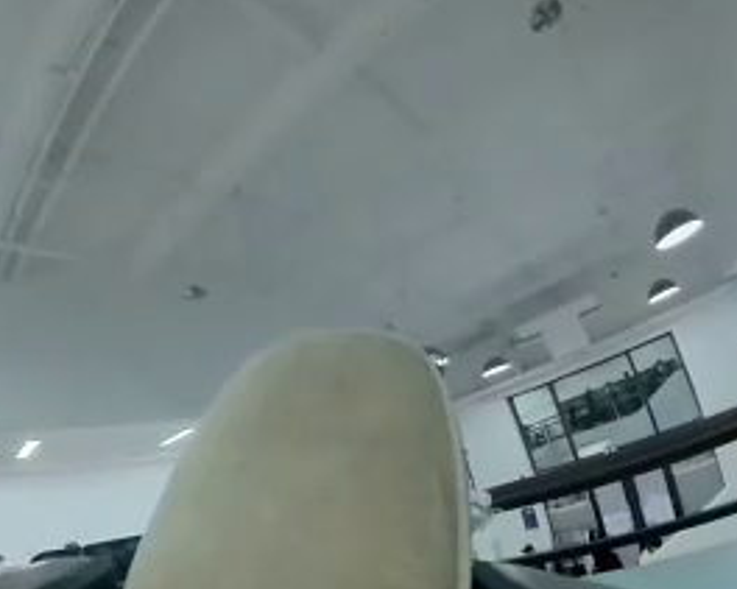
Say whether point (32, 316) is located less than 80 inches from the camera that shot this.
nope
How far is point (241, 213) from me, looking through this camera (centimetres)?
Maybe 354.9 centimetres.
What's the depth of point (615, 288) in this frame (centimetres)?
About 659.5 centimetres.
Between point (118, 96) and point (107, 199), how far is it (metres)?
Just about 0.917 metres.
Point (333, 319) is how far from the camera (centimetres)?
Point (333, 319) sits about 545.6 centimetres away.
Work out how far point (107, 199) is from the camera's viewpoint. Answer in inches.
It's about 112.2 inches away.
